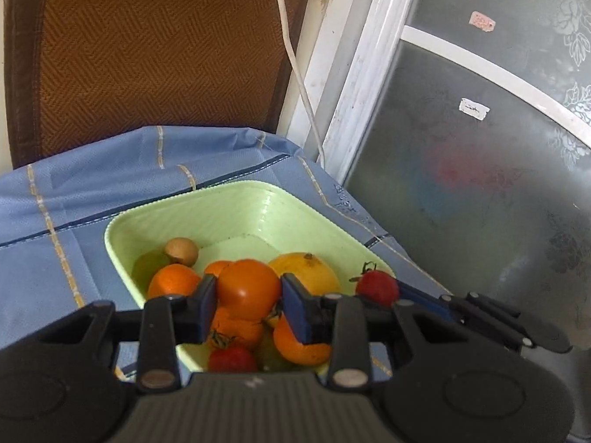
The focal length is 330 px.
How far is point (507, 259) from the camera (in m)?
0.336
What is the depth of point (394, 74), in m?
0.402
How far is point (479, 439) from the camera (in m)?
0.035
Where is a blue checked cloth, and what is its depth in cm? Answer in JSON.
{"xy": [5, 220], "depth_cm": 23.7}
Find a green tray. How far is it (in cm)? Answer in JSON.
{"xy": [246, 211], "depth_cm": 30.3}
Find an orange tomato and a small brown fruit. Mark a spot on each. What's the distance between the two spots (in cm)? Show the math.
Orange tomato: at (248, 288), depth ≈ 13.6 cm
Small brown fruit: at (182, 250), depth ≈ 24.0 cm
Offset in the image plane ≈ 5.1 cm
Depth offset = 24.0 - 13.6 = 10.4 cm
Distance = √(offset in the image plane² + depth offset²) = √(5.1² + 10.4²) = 11.6 cm
